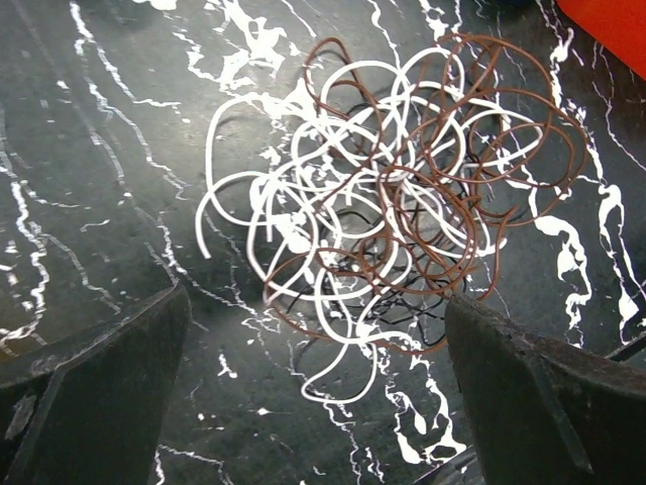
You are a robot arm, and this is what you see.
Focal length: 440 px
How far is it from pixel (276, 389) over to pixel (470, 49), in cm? 22.4 centimeters
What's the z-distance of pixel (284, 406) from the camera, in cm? 25.2 centimeters
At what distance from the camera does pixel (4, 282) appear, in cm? 21.2 centimeters
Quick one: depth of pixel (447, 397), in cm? 27.4 centimeters
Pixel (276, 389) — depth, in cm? 25.0 centimeters
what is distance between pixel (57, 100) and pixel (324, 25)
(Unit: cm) 13.9 centimeters
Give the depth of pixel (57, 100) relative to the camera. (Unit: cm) 20.8 centimeters
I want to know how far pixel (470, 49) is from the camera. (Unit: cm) 24.9 centimeters
